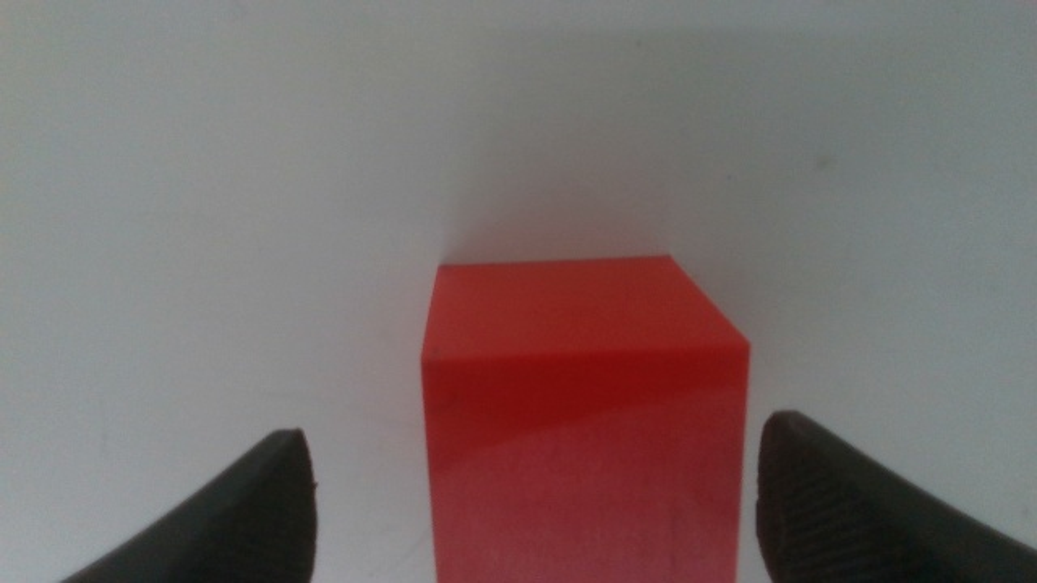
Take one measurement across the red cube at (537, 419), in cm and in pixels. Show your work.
Physical size ≈ 5.3 cm
Edge pixels: (425, 419), (744, 419)
Size in pixels = 744 − 425 = 319 px
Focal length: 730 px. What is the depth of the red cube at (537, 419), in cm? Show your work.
Depth = focal length × physical size / size in pixels = 730 × 5.3 / 319 = 12.1 cm
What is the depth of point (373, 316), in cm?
16.3
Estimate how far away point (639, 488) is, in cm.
12.1
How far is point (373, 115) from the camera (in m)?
0.15
